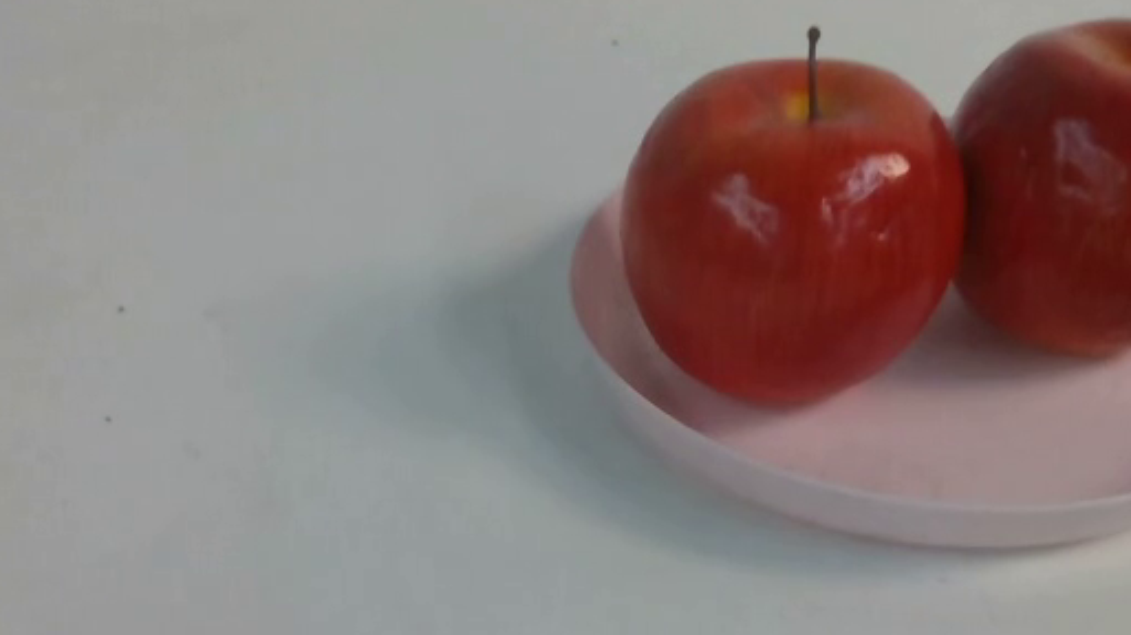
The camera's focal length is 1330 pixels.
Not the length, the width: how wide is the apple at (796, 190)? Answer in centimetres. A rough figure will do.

About 8 centimeters.

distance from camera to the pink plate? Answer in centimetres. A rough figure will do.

The pink plate sits about 33 centimeters away.

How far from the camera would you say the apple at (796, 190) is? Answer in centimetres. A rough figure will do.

Roughly 29 centimeters.

